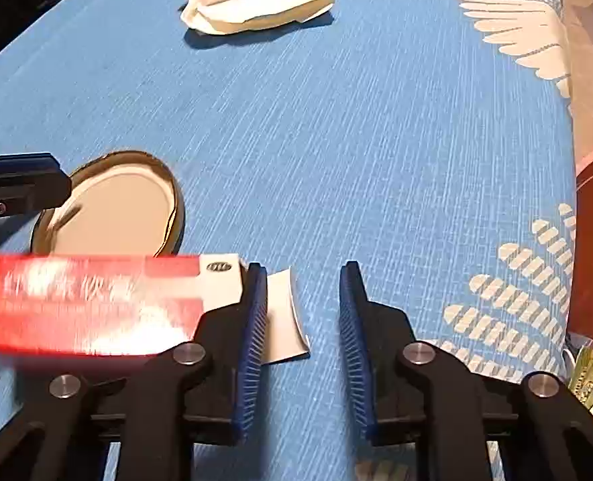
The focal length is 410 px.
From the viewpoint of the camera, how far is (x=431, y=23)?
0.723 ft

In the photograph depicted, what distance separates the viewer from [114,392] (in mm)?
78

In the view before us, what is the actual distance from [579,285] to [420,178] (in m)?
0.266

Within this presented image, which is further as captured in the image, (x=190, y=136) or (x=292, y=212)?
(x=190, y=136)

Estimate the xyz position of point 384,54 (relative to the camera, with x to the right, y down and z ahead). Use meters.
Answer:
(0.049, -0.103, 0.210)

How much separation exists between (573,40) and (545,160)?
0.799 metres

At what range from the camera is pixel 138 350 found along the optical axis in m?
0.111

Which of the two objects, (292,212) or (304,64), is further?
(304,64)

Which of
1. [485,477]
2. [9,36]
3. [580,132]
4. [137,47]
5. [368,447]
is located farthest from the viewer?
[580,132]

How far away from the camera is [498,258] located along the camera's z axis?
0.141 metres

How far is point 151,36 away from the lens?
10.08 inches

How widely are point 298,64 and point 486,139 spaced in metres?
0.111

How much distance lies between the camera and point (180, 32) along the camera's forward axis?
25.2 cm

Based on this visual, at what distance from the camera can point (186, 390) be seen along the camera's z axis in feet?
0.248

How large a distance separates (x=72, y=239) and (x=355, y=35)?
194 mm

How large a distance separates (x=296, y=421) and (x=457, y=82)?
6.90 inches

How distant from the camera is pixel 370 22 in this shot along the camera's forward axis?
0.229 meters

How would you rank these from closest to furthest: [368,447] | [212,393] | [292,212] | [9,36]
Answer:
[212,393] < [368,447] < [292,212] < [9,36]

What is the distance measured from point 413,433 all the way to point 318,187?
118 mm

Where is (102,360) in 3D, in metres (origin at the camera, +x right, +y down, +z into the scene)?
(-0.057, 0.038, 0.110)

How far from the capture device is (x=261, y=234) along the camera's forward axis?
164mm

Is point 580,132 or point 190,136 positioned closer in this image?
point 190,136

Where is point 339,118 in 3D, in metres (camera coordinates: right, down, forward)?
(0.021, -0.057, 0.189)
